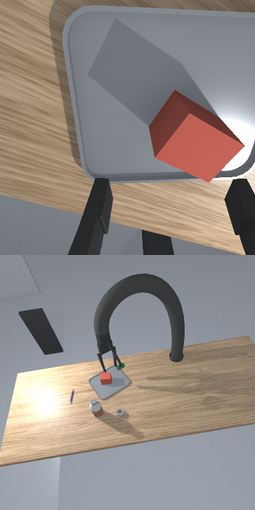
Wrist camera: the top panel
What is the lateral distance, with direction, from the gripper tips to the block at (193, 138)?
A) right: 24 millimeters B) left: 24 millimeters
A
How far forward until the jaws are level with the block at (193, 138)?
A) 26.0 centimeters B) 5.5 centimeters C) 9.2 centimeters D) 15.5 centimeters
B
